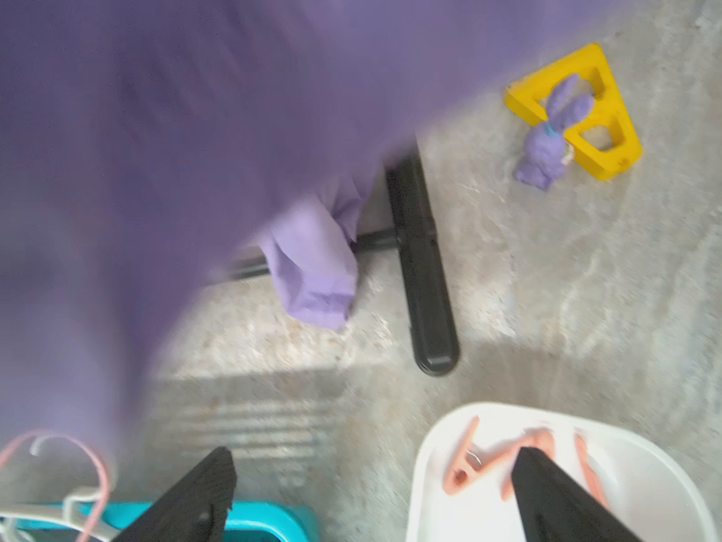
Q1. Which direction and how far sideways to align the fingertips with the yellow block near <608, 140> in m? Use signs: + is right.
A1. +0.227

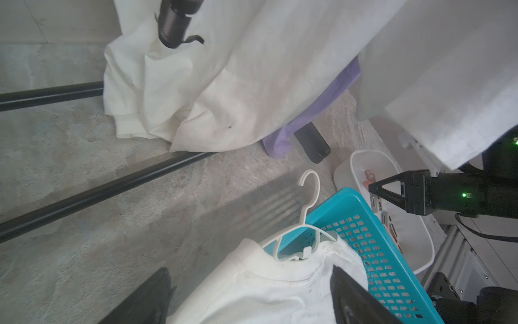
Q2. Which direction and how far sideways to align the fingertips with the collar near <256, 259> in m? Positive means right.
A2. +0.004

